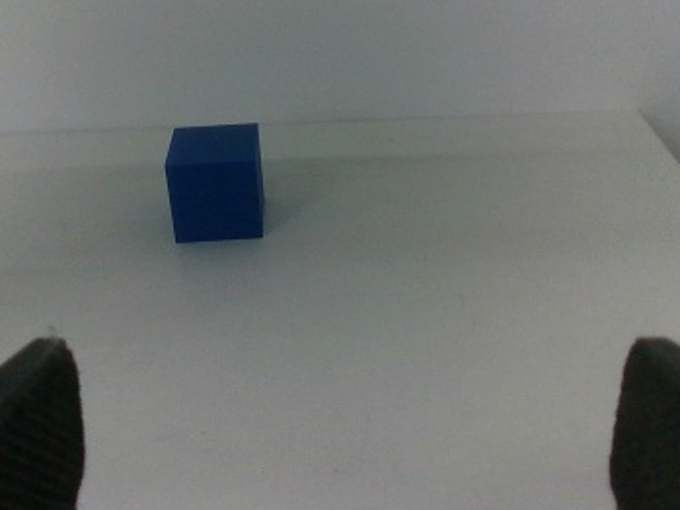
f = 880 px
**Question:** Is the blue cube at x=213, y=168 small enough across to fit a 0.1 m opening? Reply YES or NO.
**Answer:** YES.

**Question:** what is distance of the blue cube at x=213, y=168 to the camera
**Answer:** 48.3 cm.

